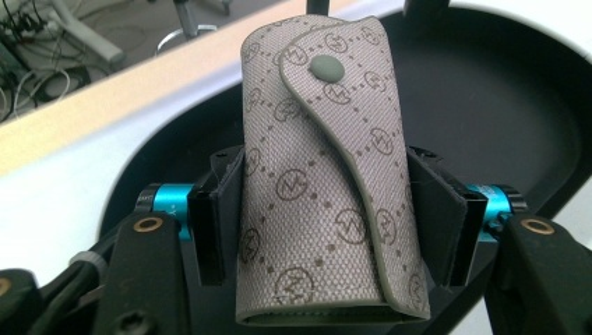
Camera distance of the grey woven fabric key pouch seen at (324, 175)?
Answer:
~86 millimeters.
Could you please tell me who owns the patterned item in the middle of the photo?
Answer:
Sorry, the photo can't show that.
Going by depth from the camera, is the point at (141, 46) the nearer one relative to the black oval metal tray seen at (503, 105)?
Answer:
No.
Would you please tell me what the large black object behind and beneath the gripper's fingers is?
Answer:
It looks like a black tray or shallow dish with rounded sides.
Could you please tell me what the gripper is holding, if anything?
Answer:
The gripper is holding a greyish pouch with a repeating pattern and a round snap button.
